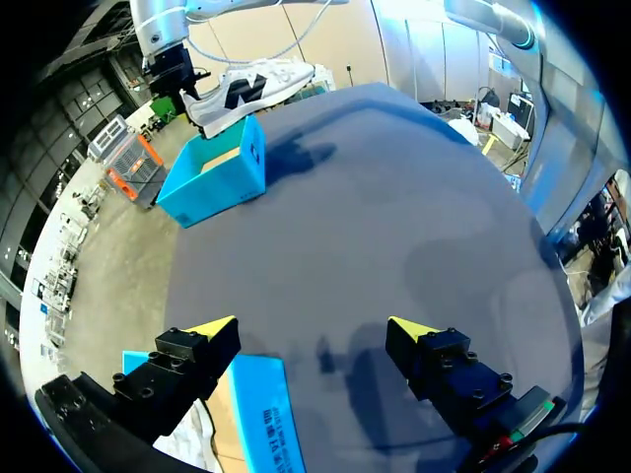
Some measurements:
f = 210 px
Which one is less deep in the scene, point column 318, row 132 or point column 372, row 67? point column 318, row 132
what is distance of point column 351, row 304 to the camera
(in m) 0.335 meters
i need the depth for point column 345, row 76
(in m) 1.594 meters
Of point column 250, row 133 and point column 376, row 74, which has the smaller depth? point column 250, row 133
